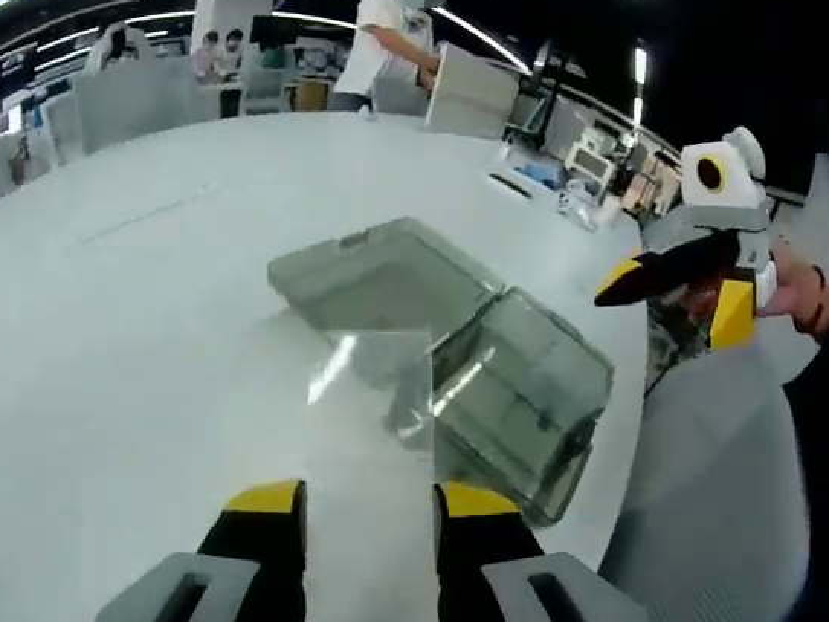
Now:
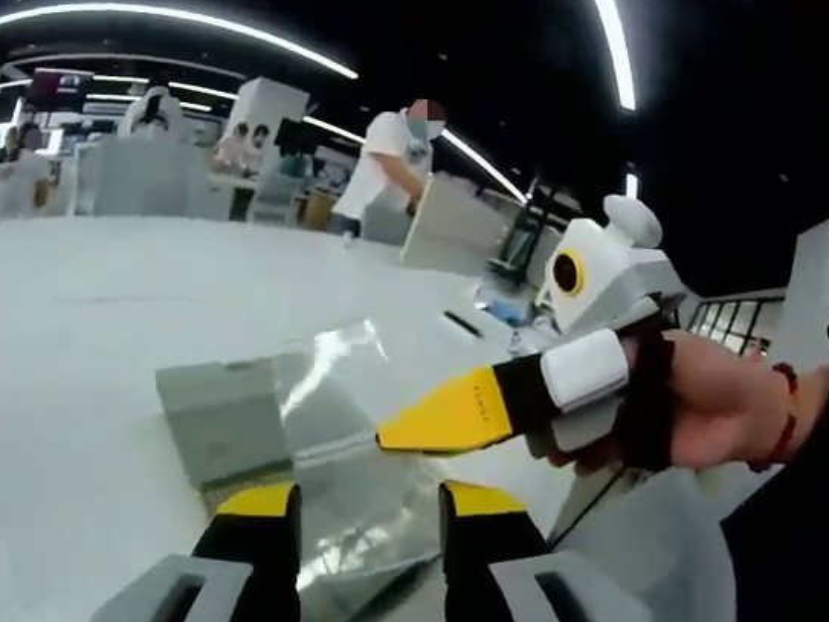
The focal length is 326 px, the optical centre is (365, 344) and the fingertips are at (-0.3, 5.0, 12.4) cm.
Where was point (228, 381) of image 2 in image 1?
[344, 258]
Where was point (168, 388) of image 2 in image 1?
[286, 277]
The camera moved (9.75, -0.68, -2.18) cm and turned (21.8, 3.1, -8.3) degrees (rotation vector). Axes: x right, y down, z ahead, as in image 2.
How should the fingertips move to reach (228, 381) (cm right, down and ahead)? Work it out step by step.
Match in image 1: (344, 258)
Lens distortion: too large to triangulate
Depth ≈ 27.6 cm
Right of the camera ≈ -12.5 cm
Down from the camera ≈ 3.3 cm
From the fingertips = (right, down, depth) - fingertips = (-12.5, 3.3, 27.6) - (-0.3, 5.0, 12.4) = (-12.2, -1.7, 15.2) cm
If I closed now, would that point be between the fingertips? no
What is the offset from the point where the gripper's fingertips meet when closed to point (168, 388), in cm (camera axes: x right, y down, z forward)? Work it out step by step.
Match in image 1: (286, 277)
Lens distortion: too large to triangulate
Depth ≈ 23.3 cm
Right of the camera ≈ -16.4 cm
Down from the camera ≈ 3.7 cm
From the fingertips = (right, down, depth) - fingertips = (-16.4, 3.7, 23.3) - (-0.3, 5.0, 12.4) = (-16.1, -1.3, 10.9) cm
If I closed now, would that point be between the fingertips? no
